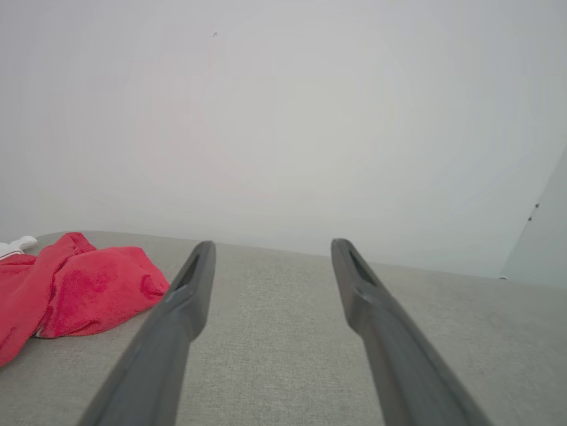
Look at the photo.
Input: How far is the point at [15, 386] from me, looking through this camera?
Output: The distance between the lens and the point at [15, 386] is 21.9cm.
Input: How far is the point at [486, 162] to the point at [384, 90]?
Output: The point at [486, 162] and the point at [384, 90] are 29.3cm apart.
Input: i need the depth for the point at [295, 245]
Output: The point at [295, 245] appears at a camera distance of 66.4cm.
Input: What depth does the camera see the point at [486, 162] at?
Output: The z-distance from the camera to the point at [486, 162] is 64.2cm.
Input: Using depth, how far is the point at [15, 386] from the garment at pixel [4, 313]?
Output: Between the point at [15, 386] and the garment at pixel [4, 313], the distance is 5.9cm.
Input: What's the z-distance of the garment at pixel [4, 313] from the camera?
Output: In camera coordinates, the garment at pixel [4, 313] has a depth of 22.3cm.
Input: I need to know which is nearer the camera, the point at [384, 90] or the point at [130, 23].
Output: Comparing the point at [384, 90] and the point at [130, 23], the smaller distance from the camera belongs to the point at [130, 23].
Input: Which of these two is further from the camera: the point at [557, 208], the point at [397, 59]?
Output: Comparing how far the point at [557, 208] and the point at [397, 59] are from the camera, the farther is the point at [557, 208].
